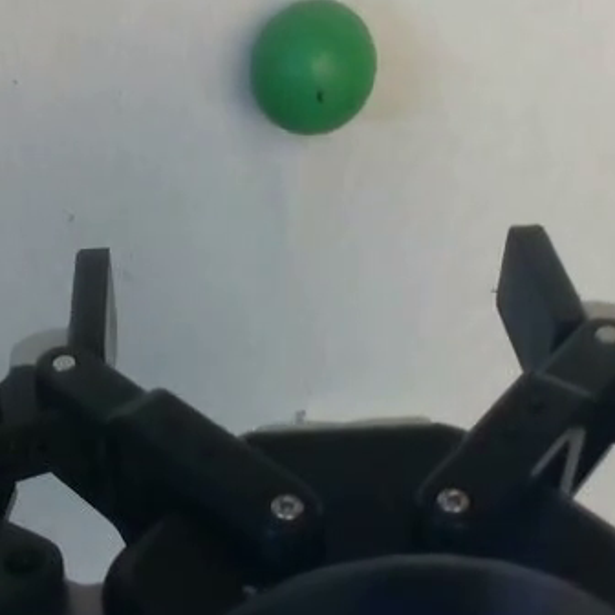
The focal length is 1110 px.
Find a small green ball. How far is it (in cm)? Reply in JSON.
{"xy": [312, 61], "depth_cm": 36.2}
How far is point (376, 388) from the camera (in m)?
0.498
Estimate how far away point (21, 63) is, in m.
0.414
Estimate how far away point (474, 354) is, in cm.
48.0
